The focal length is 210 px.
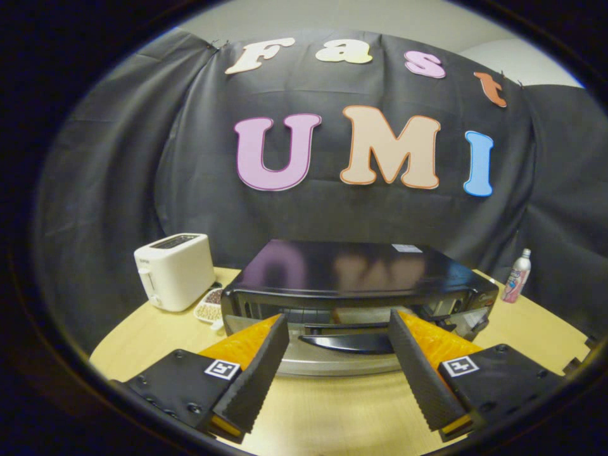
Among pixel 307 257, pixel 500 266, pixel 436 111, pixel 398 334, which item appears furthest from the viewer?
pixel 500 266

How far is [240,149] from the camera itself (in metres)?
0.660

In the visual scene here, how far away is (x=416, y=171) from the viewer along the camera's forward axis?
607 millimetres

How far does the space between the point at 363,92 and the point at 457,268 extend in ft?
2.316

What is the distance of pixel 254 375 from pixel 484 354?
0.349 ft

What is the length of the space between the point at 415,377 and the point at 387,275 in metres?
0.176

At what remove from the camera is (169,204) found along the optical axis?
2.404 ft

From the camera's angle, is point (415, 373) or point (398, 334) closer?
point (415, 373)

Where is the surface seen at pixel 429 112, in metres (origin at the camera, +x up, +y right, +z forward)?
(0.504, 0.427, 0.545)

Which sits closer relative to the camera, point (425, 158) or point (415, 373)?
point (415, 373)

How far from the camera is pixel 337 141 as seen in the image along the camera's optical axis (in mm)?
619

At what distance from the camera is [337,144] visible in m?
0.621

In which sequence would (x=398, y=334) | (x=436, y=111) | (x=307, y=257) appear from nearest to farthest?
(x=398, y=334) → (x=307, y=257) → (x=436, y=111)

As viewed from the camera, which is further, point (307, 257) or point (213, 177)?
point (213, 177)

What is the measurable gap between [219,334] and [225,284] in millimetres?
244

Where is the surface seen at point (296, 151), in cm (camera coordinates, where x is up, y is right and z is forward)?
(28.7, -3.5, 64.2)

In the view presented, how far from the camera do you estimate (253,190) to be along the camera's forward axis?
68.6cm

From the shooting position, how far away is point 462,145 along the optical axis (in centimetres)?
55.6

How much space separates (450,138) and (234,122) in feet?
2.618

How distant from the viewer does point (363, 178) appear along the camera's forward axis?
2.088 feet

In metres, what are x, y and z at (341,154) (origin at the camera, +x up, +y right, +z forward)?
(0.276, 0.113, 0.627)

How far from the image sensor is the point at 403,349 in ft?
0.299

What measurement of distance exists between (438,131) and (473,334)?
0.746 m
